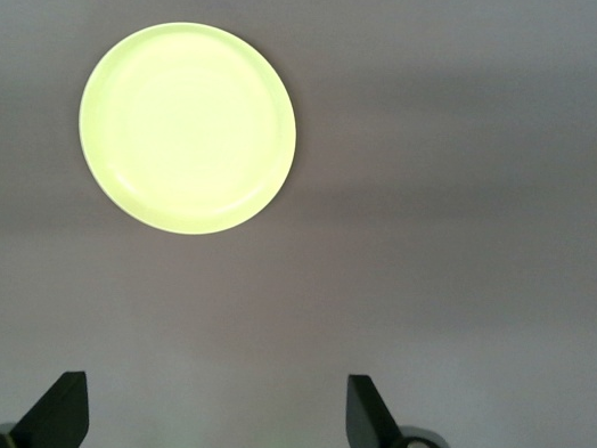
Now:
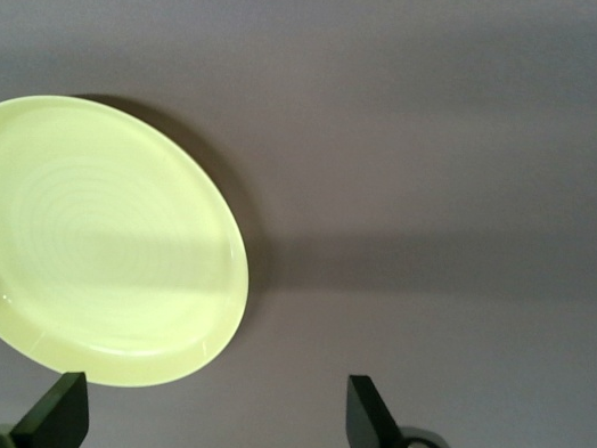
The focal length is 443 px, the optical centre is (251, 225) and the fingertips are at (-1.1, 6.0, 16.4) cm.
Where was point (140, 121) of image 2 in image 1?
[241, 39]
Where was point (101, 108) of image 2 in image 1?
[212, 31]
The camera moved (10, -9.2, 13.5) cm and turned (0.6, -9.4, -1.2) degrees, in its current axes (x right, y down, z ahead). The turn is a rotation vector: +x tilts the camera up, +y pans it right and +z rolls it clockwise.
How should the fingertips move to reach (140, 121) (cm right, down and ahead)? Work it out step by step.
Same point in image 1: (241, 39)
Lens distortion: small
Corrected for the turn = (241, 39) rotated by (-0.6, 9.4, 1.2) degrees = (318, 43)
Shift in x = 318 - 140 = 178 px
Pixels from centre = 318 - 251 = 67 px
Depth = (focal length * move right - pixels from centre * move ahead) / shift = (443 * 10 - 67 * 13.5) / 178 = (4430 - 904.5) / 178 = 3525.5 / 178 = 19.8 cm
Right of the camera = (x - centre x) * depth / focal length = (140 - 251) * 19.8 / 443 = -5.0 cm
Down from the camera = (y - centre y) * depth / focal length = (121 - 225) * 19.8 / 443 = -4.6 cm
From the fingertips = (right, down, depth) - fingertips = (-5.0, -4.6, 19.8) - (-1.1, 6.0, 16.4) = (-3.9, -10.6, 3.4) cm
Would the fingertips close on that exact spot? no
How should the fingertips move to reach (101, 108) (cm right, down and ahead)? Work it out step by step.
Same point in image 1: (212, 31)
Lens distortion: small
Corrected for the turn = (212, 31) rotated by (-0.6, 9.4, 1.2) degrees = (289, 37)
Shift in x = 289 - 101 = 188 px
Pixels from centre = 289 - 251 = 38 px
Depth = (focal length * move right - pixels from centre * move ahead) / shift = (443 * 10 - 38 * 13.5) / 188 = (4430 - 513) / 188 = 3917 / 188 = 20.8 cm
Right of the camera = (x - centre x) * depth / focal length = (101 - 251) * 20.8 / 443 = -7.0 cm
Down from the camera = (y - centre y) * depth / focal length = (108 - 225) * 20.8 / 443 = -5.5 cm
From the fingertips = (right, down, depth) - fingertips = (-7.0, -5.5, 20.8) - (-1.1, 6.0, 16.4) = (-5.9, -11.5, 4.4) cm
Would the fingertips close on that exact spot? no
